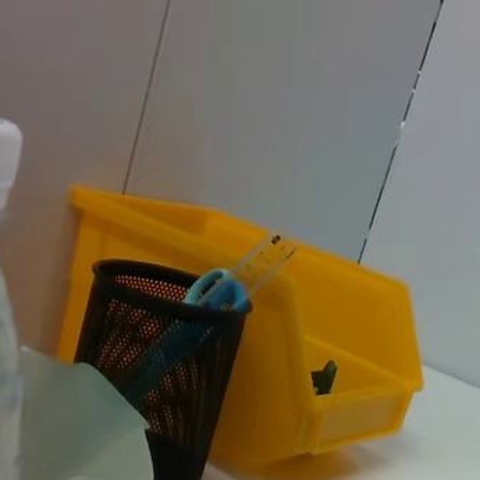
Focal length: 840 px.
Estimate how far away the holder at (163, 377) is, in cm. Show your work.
True span ≈ 6.7 cm
Opposite edges: (92, 366), (224, 394)
Apparent span = √((224 − 92)² + (394 − 366)²) = 135 px
Distance = focal length × true span / apparent span = 840 × 6.7 / 135 = 41.7 cm
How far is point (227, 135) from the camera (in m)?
0.663
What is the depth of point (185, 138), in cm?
62.2
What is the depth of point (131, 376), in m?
0.414
